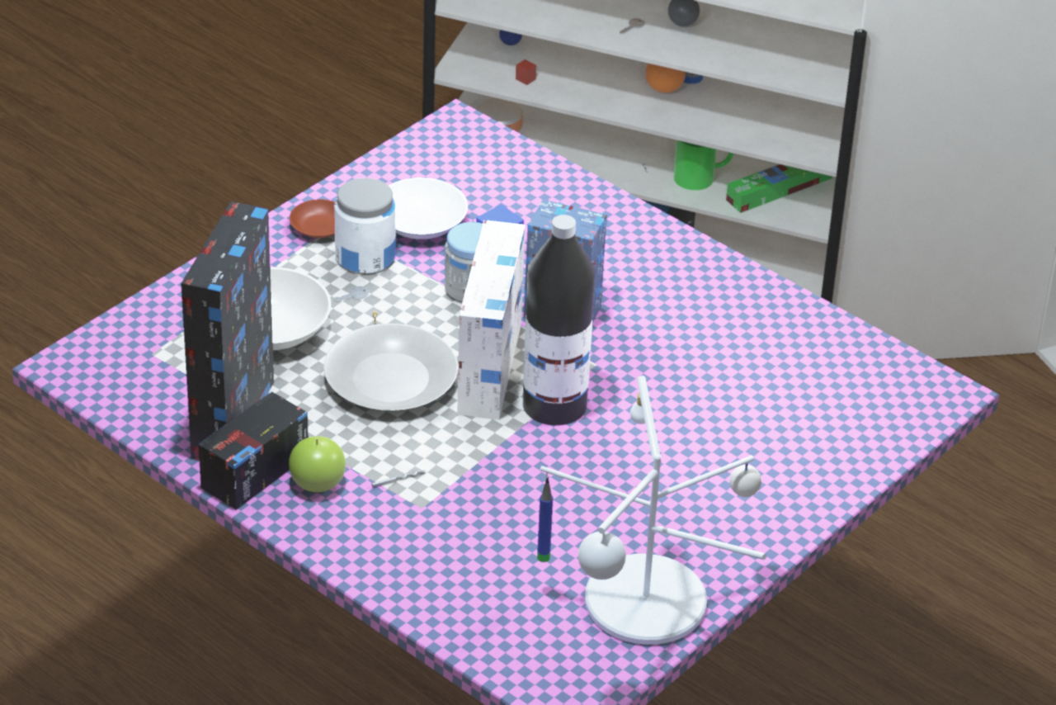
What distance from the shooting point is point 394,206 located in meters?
4.040

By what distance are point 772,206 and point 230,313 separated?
1704mm

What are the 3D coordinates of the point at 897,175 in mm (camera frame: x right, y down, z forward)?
(644, -309, 4968)

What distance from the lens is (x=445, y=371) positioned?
389.0 centimetres

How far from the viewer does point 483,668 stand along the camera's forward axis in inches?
137.29

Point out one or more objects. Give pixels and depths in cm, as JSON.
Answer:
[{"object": "box", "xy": [252, 450], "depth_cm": 366.1}]

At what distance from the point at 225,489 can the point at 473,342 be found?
0.380 m

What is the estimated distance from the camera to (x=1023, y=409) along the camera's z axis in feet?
16.936

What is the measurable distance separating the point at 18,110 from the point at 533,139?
117.7 cm

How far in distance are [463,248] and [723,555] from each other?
0.620m

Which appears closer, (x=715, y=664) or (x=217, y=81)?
(x=715, y=664)

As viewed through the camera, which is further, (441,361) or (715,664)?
(715,664)

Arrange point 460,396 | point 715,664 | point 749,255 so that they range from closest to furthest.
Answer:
point 460,396
point 715,664
point 749,255

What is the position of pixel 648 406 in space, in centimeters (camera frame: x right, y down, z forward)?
(14.7, 6.6, 346.6)

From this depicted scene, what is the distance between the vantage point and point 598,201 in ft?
13.857

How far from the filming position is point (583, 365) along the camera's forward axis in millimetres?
3789

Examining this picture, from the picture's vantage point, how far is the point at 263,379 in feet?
12.565

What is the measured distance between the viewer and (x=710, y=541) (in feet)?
11.225
